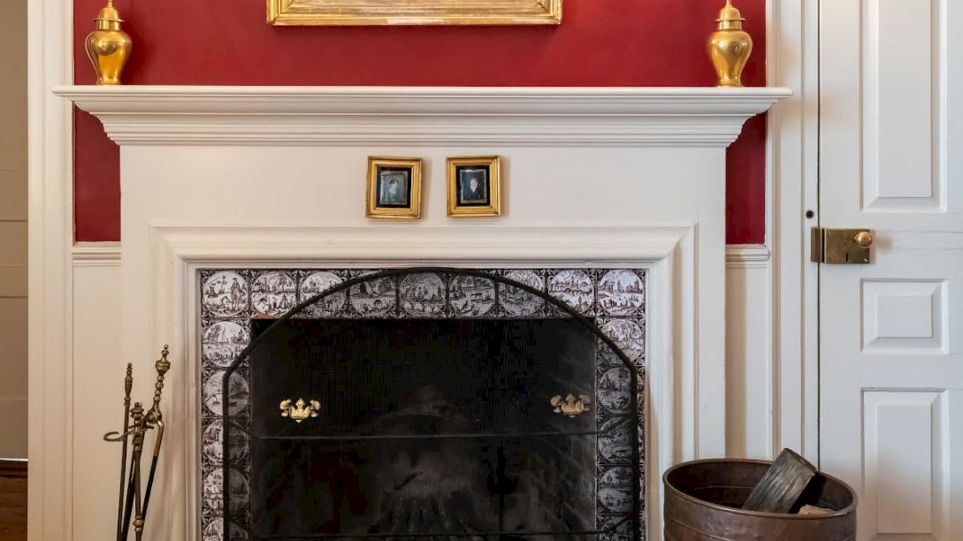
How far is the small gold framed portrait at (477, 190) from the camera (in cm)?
216.0
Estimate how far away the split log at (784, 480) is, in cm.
198.7
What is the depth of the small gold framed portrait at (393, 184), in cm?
215.4
